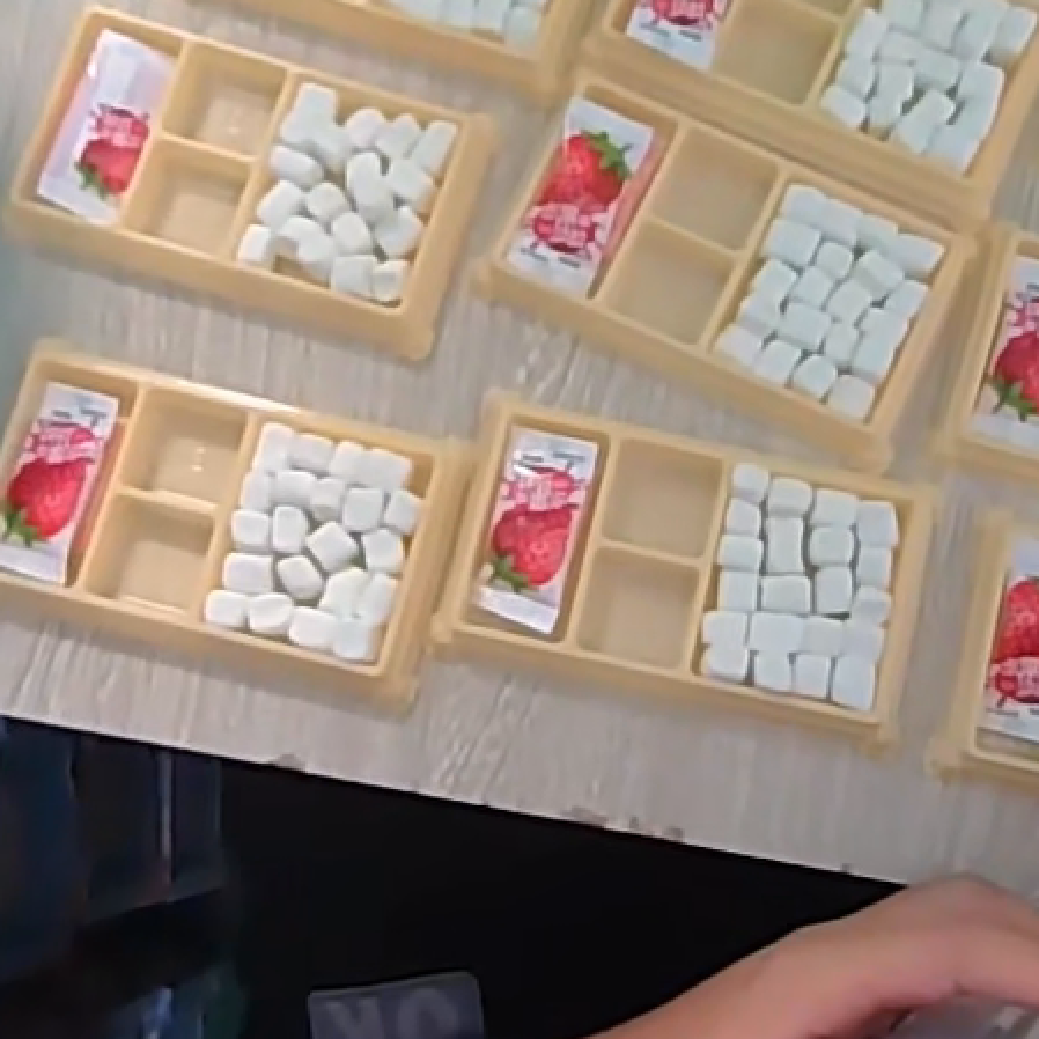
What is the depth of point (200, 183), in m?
0.395
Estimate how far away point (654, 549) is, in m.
0.376
